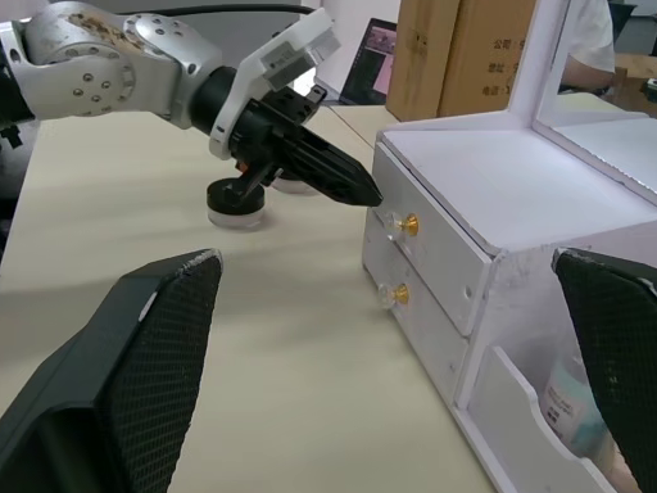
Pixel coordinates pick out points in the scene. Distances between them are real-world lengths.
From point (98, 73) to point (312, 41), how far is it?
129mm

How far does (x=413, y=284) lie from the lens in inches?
12.58

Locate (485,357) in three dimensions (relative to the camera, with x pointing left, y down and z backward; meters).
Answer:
(-0.084, 0.059, -0.269)

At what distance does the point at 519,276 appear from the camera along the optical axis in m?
0.25

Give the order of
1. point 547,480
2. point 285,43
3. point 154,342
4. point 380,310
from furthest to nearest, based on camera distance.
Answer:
1. point 380,310
2. point 285,43
3. point 547,480
4. point 154,342

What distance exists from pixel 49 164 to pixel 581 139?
0.50 m

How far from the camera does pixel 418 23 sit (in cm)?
66.9

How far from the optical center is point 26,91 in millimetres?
294

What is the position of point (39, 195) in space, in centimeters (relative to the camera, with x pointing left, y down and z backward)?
(26.8, -4.8, -47.5)

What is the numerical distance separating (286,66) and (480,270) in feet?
0.55

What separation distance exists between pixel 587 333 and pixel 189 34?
0.32 meters

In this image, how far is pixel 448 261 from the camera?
27.3cm

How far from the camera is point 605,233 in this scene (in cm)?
25.5

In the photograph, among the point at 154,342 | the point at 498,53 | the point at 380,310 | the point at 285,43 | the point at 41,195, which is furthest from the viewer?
the point at 498,53

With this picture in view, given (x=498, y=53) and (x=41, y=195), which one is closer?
(x=41, y=195)

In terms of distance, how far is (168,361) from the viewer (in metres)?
0.08

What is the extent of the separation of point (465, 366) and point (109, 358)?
0.24 metres

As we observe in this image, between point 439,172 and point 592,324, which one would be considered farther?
point 439,172

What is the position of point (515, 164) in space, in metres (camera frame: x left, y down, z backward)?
(-0.121, -0.053, -0.319)

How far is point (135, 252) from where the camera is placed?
1.359ft

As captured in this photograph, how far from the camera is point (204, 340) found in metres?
0.10

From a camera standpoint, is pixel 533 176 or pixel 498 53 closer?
pixel 533 176

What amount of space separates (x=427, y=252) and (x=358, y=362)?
0.09 m
